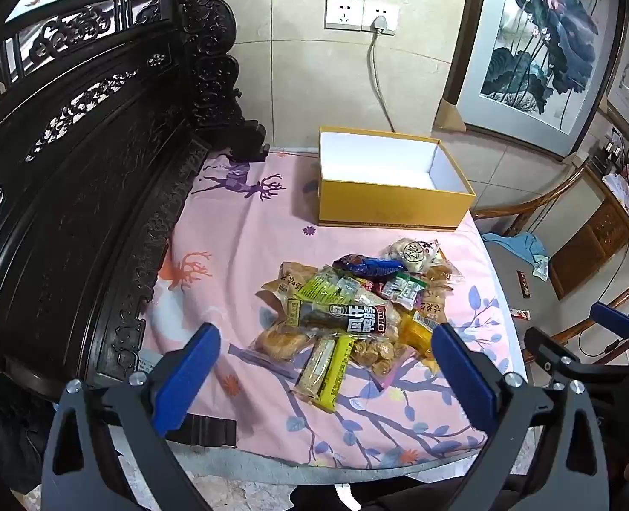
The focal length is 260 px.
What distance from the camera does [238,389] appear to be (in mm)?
336

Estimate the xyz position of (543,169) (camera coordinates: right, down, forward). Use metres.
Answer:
(0.949, -0.353, 0.736)

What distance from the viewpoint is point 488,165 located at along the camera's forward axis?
0.765 m

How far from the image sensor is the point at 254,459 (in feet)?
0.926

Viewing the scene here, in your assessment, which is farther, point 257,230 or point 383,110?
point 383,110

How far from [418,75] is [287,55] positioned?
1.142 feet

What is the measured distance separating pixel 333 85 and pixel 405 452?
2.622 ft

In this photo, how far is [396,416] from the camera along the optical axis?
1.093 ft

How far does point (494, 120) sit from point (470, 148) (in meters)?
0.146

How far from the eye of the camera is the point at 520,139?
2.038ft

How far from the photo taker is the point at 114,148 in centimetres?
30.3

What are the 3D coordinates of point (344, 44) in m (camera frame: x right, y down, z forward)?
(0.067, -0.518, 0.488)

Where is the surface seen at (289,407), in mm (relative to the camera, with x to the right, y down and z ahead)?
(-39, 224, 341)

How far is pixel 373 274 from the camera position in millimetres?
437

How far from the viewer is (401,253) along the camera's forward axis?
460 millimetres

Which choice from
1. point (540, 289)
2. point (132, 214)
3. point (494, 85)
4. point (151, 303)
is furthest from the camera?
point (540, 289)

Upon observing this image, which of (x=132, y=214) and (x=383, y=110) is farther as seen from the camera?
(x=383, y=110)

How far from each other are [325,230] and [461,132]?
0.571 m

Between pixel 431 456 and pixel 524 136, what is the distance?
95.5 cm

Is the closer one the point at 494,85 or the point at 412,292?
the point at 412,292

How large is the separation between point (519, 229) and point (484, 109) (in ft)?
1.932

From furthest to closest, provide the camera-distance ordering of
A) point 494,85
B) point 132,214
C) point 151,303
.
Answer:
point 494,85 > point 151,303 > point 132,214

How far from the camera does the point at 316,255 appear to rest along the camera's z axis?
20.03 inches
